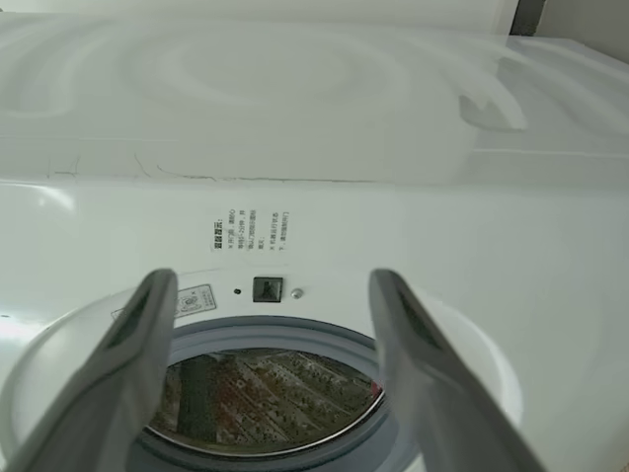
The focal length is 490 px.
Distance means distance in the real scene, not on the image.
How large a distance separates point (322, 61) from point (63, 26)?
34.3 centimetres

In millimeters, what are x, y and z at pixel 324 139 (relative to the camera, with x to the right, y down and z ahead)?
(6, -68, 345)

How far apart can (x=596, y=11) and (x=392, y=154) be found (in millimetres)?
579

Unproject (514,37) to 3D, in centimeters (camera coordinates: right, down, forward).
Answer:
(30.5, -30.6, 78.8)

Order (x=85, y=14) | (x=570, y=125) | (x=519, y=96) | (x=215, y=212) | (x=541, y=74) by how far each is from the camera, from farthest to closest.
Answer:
1. (x=85, y=14)
2. (x=541, y=74)
3. (x=519, y=96)
4. (x=570, y=125)
5. (x=215, y=212)

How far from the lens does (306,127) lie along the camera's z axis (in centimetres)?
36.3

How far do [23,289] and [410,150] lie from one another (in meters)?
0.278

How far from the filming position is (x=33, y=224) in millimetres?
280

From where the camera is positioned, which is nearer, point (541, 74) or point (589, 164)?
point (589, 164)

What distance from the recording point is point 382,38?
2.282ft

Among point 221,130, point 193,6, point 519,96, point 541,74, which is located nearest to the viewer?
point 221,130

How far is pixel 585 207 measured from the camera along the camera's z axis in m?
0.329

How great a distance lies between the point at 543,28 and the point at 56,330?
2.846 ft

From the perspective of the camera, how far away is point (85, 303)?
1.047 ft

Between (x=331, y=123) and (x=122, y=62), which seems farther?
(x=122, y=62)

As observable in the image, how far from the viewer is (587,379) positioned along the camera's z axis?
0.435 meters

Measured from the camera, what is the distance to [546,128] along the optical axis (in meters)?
0.410

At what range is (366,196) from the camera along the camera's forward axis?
0.301m

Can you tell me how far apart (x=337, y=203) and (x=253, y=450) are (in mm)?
462

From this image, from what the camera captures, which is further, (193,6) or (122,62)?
(193,6)

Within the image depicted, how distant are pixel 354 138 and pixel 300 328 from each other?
15.0 cm

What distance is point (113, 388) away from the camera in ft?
0.254

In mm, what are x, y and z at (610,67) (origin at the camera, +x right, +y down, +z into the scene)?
(361, -206, 634)
